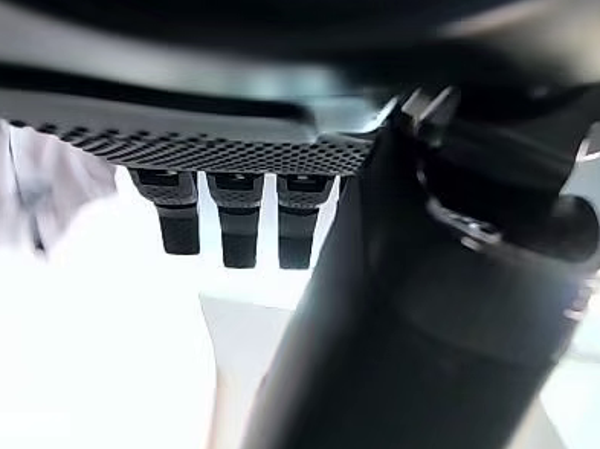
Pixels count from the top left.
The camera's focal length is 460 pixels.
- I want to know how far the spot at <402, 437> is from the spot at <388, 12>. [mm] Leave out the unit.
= 55
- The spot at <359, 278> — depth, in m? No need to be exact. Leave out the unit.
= 0.06
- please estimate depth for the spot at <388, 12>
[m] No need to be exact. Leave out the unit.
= 0.05
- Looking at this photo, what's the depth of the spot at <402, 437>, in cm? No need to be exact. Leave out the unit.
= 6
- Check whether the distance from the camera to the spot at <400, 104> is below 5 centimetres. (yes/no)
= no
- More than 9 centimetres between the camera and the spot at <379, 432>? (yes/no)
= no
